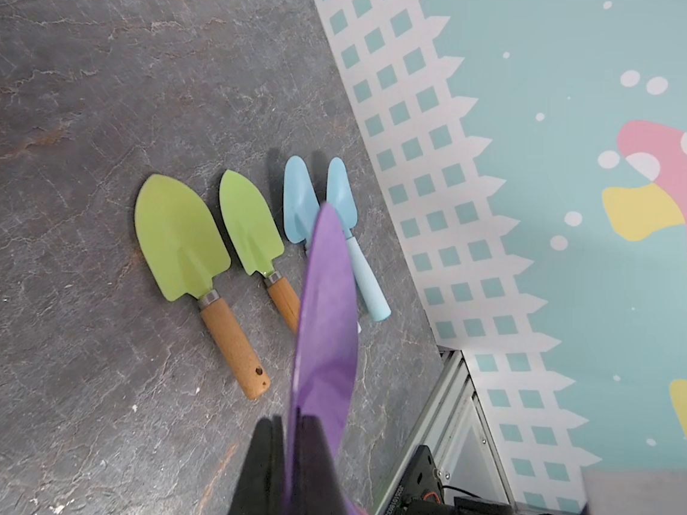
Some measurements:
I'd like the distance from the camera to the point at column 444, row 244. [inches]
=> Somewhere near 28.4 in.
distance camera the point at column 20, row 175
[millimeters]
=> It's about 236 mm away.
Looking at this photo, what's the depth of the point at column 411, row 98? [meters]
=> 0.668 m or so.
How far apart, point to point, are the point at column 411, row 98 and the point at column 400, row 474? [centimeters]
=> roughly 51.2 cm
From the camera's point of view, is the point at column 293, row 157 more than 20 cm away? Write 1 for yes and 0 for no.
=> 1
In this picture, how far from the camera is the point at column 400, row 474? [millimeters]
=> 533 mm.
